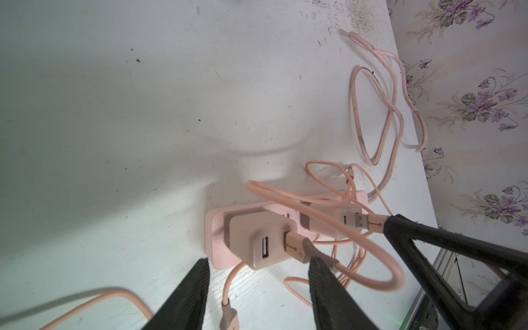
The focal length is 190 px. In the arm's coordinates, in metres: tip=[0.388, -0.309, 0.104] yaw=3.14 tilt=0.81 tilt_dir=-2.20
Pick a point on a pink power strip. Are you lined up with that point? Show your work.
Pink power strip: at (220, 256)
Spot straight below the gripper: (238, 253)
Error right in the image ≈ 0.002 m
Error up in the image ≈ -0.011 m
Image right, in the arm's axes = (cos(yaw), sin(yaw)) = (cos(3.14), sin(3.14)) = (-1.000, 0.002)
Image up, in the arm's axes = (-sin(yaw), cos(yaw)) = (-0.002, -1.000)
Move = error right × image right + error up × image up = 0.002 × (-1.000, 0.002) + (-0.011) × (-0.002, -1.000) = (-0.002, 0.011) m
Goal = tip + move = (0.388, -0.309) + (-0.002, 0.011) = (0.386, -0.298) m
Distance to move = √((-0.002)² + 0.011²) = 0.011 m
Lined up (within 0.02 m)? 0.011 < 0.02, so yes
